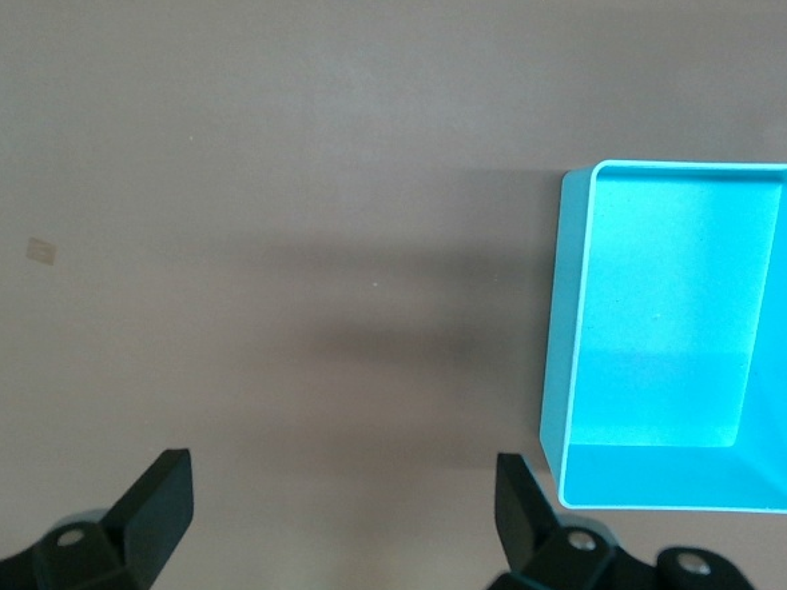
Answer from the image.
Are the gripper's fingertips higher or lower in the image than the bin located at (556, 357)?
lower
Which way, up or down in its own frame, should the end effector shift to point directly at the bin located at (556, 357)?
down
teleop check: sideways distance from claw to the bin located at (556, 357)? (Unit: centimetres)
right by 18.6 centimetres
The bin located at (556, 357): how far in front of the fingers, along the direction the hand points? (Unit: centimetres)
about 34.2 centimetres
